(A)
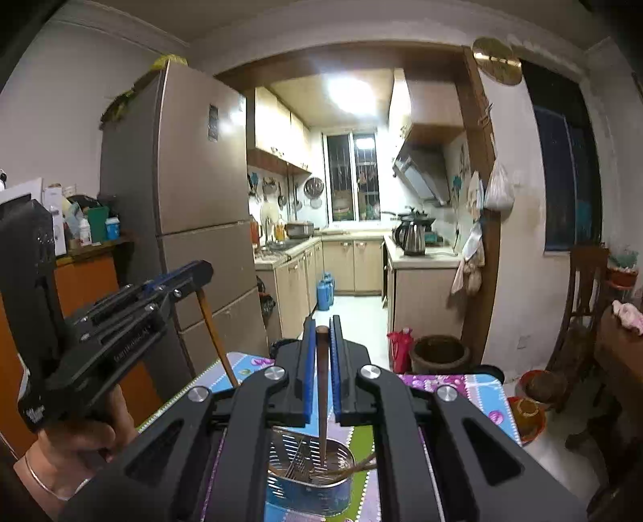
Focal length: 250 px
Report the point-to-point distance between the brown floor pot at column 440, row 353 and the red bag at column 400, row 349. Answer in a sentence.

The actual distance between the brown floor pot at column 440, row 353 and the red bag at column 400, row 349 is close to 0.29 meters.

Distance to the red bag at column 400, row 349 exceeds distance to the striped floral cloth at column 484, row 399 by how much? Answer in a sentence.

From the camera, the red bag at column 400, row 349 is more distant than the striped floral cloth at column 484, row 399 by 1.13 meters.

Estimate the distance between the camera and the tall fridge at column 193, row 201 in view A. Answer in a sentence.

From where the picture was taken, the tall fridge at column 193, row 201 in view A is about 0.83 meters away.

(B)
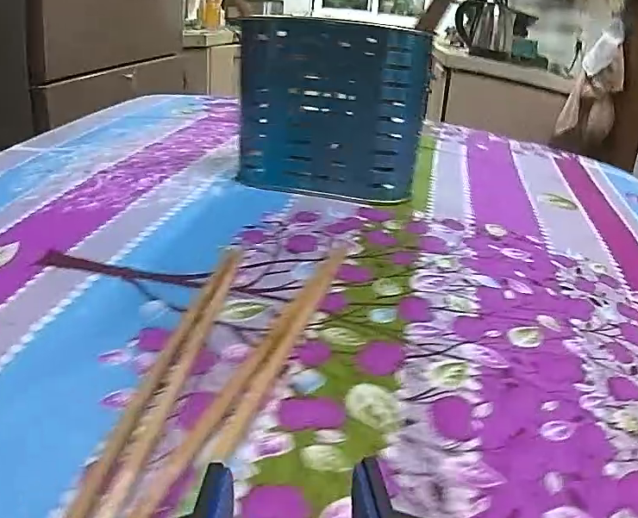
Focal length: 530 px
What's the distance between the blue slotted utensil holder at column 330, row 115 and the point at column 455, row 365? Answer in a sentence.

The real-world distance between the blue slotted utensil holder at column 330, row 115 and the point at column 455, row 365 is approximately 0.23 meters.

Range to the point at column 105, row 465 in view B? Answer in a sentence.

The point at column 105, row 465 in view B lies at roughly 0.17 meters from the camera.

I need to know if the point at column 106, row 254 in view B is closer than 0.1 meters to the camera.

No

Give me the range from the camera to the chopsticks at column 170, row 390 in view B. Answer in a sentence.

The chopsticks at column 170, row 390 in view B has a depth from the camera of 0.20 meters.

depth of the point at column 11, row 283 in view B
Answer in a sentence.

The camera is separated from the point at column 11, row 283 in view B by 0.28 meters.

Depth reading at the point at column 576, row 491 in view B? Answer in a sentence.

The depth of the point at column 576, row 491 in view B is 0.18 meters.

